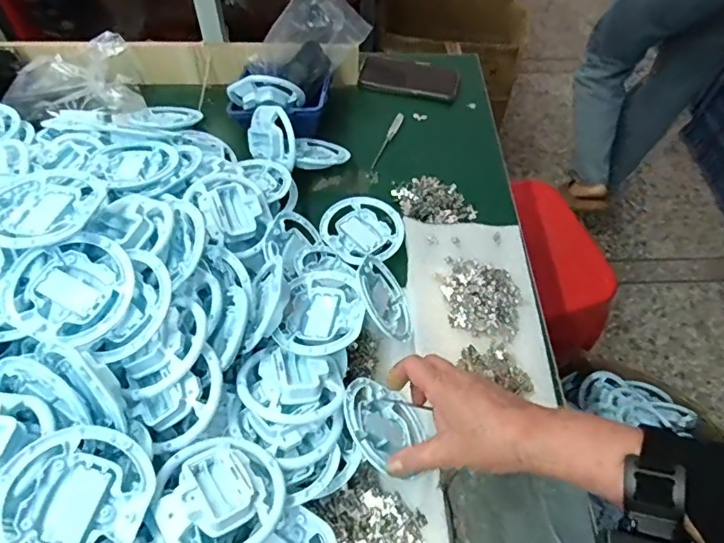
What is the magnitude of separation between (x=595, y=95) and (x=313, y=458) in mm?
1434

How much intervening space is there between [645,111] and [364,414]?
71.45 inches

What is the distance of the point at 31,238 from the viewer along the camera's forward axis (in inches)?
17.24

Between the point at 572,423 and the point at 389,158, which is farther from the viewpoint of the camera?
the point at 389,158

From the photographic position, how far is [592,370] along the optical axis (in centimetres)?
99.9

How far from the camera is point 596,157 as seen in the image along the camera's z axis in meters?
1.606

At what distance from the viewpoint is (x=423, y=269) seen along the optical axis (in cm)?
66.4

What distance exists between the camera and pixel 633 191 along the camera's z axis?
1.909 m

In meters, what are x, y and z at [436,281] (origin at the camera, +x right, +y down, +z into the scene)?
(0.095, 0.013, 0.659)

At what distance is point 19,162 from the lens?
1.950ft

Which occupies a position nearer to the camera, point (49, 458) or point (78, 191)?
point (49, 458)

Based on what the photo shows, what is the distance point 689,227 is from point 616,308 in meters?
0.473

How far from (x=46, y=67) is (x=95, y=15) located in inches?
74.82

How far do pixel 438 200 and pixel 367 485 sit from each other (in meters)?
0.400

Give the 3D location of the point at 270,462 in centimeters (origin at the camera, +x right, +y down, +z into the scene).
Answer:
(-7.9, 16.6, 45.0)

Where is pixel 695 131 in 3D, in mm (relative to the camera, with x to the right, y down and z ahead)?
(1241, -522, 1935)

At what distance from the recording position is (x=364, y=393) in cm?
52.1

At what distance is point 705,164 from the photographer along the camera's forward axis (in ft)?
6.432

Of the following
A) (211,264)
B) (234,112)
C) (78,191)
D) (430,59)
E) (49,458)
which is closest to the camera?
(49,458)

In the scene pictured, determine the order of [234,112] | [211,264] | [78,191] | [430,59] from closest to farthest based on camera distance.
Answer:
[78,191], [211,264], [234,112], [430,59]

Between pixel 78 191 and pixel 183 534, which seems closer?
pixel 183 534

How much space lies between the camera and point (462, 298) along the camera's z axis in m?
0.636

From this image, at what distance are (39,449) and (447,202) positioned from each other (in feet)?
1.824
